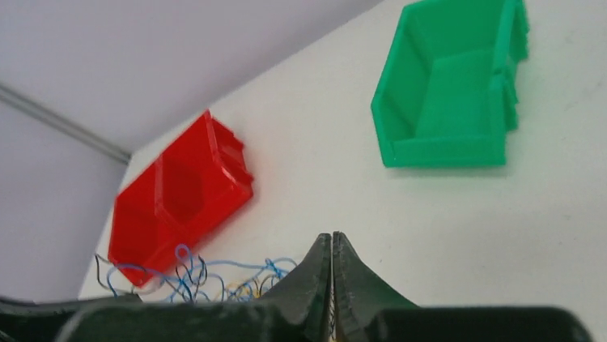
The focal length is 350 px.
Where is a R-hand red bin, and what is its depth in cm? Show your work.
Location: (192, 188)
Edges: (113, 262), (240, 142)
Size in pixels = √((240 - 113)² + (262 - 142)²) = 175 px
Actual size ≈ 26.7 cm
Distance from the camera = focal length × actual size / size in pixels = 350 × 26.7 / 175 = 53.4 cm
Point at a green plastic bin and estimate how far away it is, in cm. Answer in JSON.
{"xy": [444, 115], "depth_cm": 38.8}
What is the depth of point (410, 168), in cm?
38.3
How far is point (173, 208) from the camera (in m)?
0.513
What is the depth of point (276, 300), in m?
0.076
